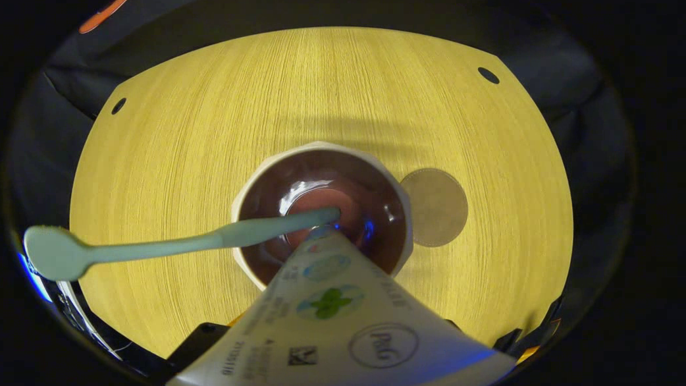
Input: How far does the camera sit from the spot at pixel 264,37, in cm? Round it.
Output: Looking through the camera, the spot at pixel 264,37 is about 28 centimeters away.
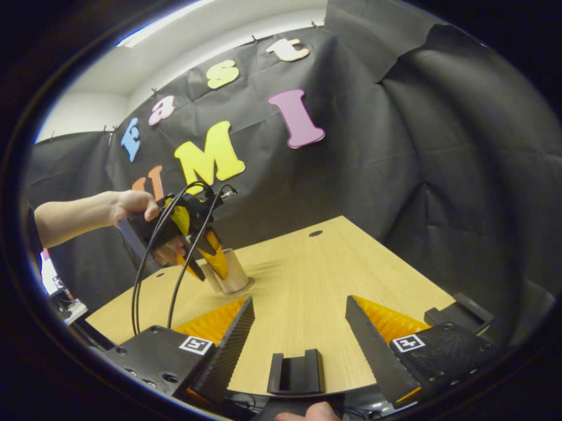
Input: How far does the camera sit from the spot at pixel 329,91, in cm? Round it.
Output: Looking through the camera, the spot at pixel 329,91 is about 65 centimeters away.
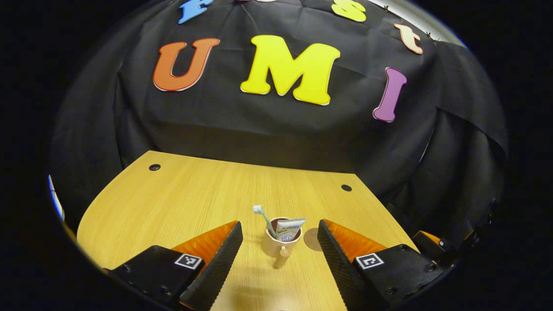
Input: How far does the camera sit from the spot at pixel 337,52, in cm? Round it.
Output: Looking through the camera, the spot at pixel 337,52 is about 47 centimeters away.
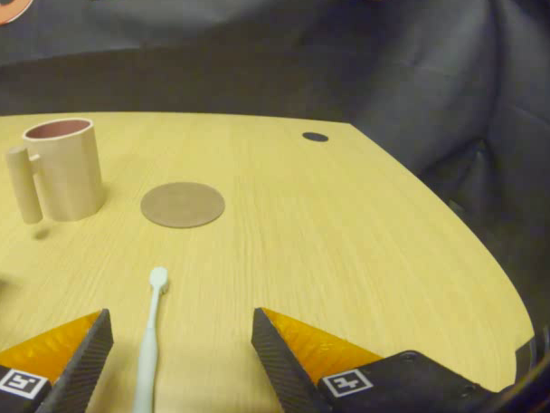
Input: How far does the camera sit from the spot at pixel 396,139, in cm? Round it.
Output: Looking through the camera, the spot at pixel 396,139 is about 67 centimeters away.
